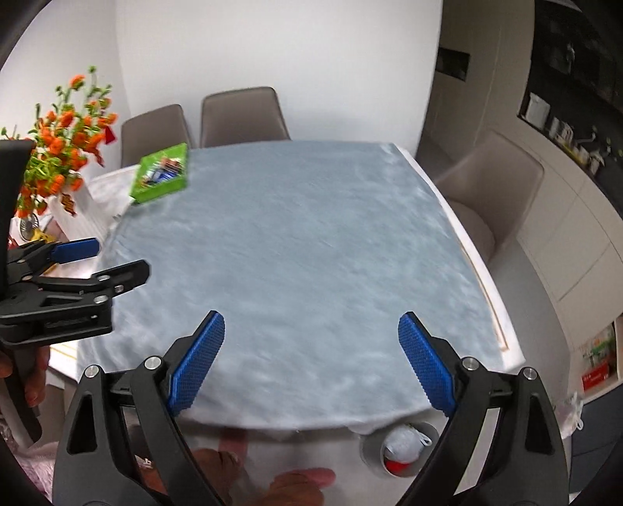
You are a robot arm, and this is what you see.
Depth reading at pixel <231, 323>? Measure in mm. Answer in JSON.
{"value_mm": 330}

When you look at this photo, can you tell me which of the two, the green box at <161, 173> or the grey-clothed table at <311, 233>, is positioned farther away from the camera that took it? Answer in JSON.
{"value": "green box"}

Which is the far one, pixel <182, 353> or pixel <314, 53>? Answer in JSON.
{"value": "pixel <314, 53>"}

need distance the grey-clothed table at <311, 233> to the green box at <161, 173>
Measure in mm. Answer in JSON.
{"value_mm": 486}

